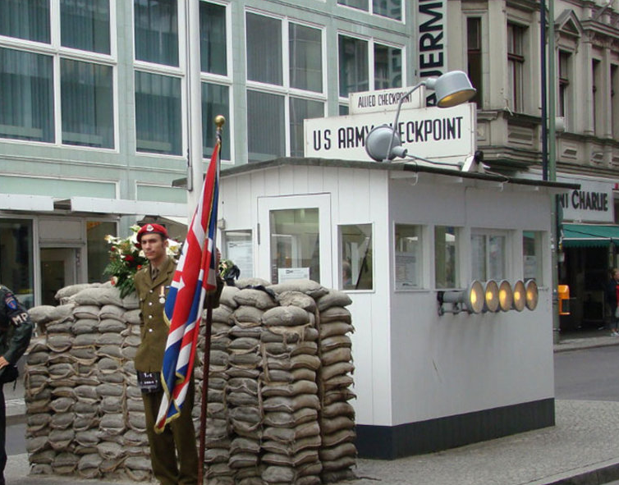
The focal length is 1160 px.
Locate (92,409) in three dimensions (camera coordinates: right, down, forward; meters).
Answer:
(-1.78, 1.37, 9.45)

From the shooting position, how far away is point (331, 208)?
10.4 m

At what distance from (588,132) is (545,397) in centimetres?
2624

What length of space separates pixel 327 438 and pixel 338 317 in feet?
3.14

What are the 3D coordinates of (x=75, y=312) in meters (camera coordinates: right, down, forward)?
(-1.95, 0.58, 9.55)

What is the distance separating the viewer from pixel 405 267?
10391 millimetres

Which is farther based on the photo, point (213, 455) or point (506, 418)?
point (506, 418)

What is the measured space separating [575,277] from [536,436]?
1020 inches

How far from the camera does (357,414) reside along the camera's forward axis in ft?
33.4

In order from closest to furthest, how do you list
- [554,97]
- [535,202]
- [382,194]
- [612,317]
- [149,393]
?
[149,393] < [382,194] < [535,202] < [554,97] < [612,317]

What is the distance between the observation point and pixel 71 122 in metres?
21.6

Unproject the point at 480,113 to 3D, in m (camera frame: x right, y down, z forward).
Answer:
(4.86, -3.66, 32.95)

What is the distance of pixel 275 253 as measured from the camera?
10.9m

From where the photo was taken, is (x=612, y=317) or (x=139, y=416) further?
(x=612, y=317)

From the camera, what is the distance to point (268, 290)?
8.92 meters

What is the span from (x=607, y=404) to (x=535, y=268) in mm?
3196

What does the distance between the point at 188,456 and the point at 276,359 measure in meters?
0.97

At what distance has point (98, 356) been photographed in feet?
30.9

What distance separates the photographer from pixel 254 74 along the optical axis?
2553cm

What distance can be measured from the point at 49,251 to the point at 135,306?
12.4 meters

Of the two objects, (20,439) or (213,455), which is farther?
(20,439)

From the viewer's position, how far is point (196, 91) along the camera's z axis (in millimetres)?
17048

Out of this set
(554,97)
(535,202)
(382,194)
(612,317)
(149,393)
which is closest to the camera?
(149,393)
